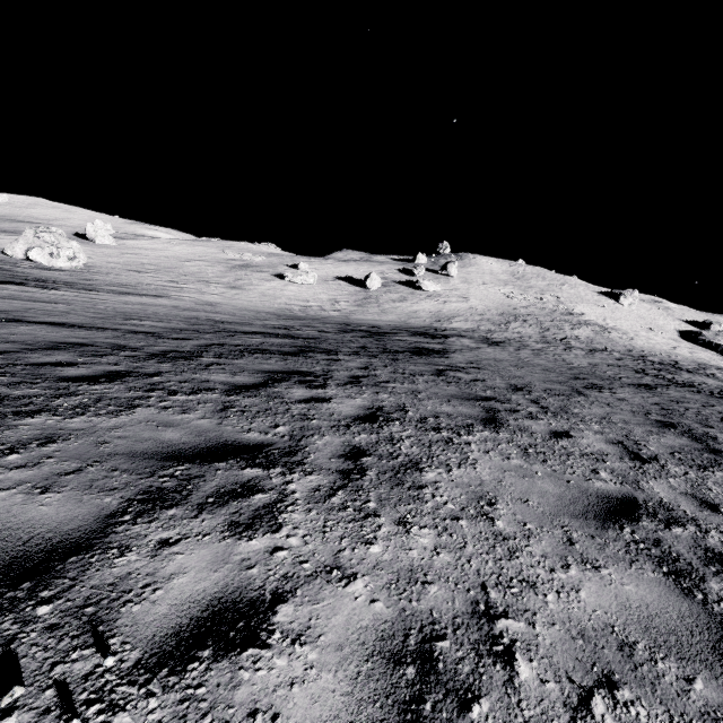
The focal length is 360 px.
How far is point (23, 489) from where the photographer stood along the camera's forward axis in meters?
2.59

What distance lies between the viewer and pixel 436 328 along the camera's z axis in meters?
30.7

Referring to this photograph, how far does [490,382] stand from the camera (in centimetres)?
1001

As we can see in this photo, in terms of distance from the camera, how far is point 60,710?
141 centimetres

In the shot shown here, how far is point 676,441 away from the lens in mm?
6738

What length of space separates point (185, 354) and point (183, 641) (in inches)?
278

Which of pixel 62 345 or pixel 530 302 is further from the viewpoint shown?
pixel 530 302

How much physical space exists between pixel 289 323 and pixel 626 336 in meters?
36.7

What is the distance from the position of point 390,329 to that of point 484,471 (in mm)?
21023

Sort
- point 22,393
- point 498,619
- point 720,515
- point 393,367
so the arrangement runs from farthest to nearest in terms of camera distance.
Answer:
point 393,367 > point 22,393 > point 720,515 > point 498,619

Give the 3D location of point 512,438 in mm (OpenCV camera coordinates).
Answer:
(2262, 1161, 5422)

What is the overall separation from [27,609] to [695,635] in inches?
149

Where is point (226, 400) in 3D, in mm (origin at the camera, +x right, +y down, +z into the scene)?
(-1943, 561, 5203)

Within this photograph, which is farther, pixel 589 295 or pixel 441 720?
pixel 589 295

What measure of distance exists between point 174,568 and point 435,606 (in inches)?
61.9

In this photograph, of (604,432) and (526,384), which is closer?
(604,432)

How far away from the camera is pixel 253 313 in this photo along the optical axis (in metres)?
23.2

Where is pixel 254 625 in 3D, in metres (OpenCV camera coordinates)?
(-0.55, 1.37, 1.88)

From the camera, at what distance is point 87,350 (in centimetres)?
692

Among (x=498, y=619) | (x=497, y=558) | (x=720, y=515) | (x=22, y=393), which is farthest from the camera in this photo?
(x=22, y=393)

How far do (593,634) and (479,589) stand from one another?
66cm

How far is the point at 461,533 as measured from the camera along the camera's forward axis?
115 inches

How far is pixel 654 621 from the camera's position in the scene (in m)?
2.32
